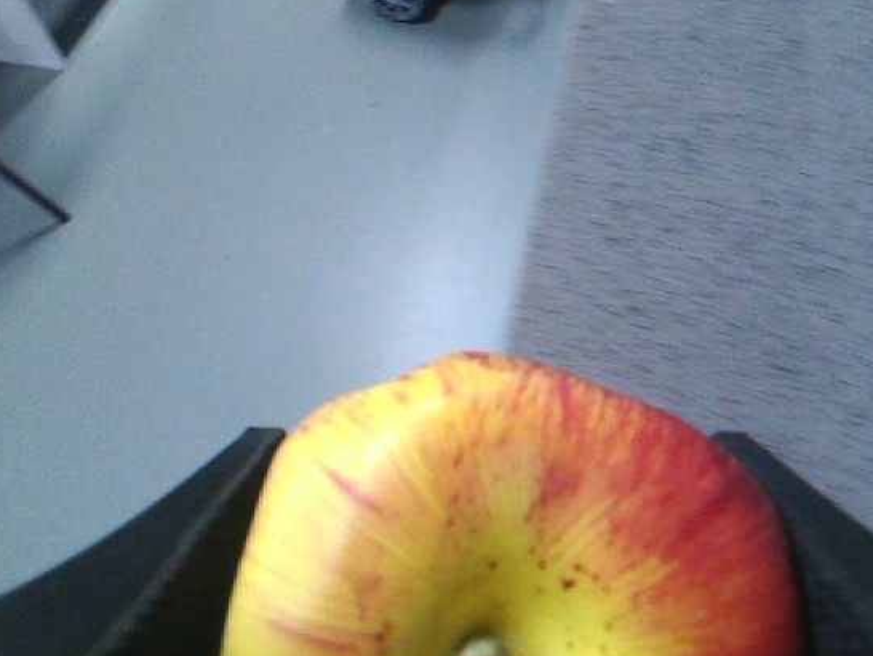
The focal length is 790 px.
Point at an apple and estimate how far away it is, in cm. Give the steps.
Position in the image: (512, 554)
Edge pixels: (251, 526), (781, 526)
Size in pixels = 781 - 251 = 530 px
True size: about 6.1 cm
Depth = focal length * true size / size in pixels = 790 * 6.1 / 530 = 9.1 cm
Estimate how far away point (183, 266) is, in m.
1.450
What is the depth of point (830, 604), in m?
0.080
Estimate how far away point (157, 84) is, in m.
1.720
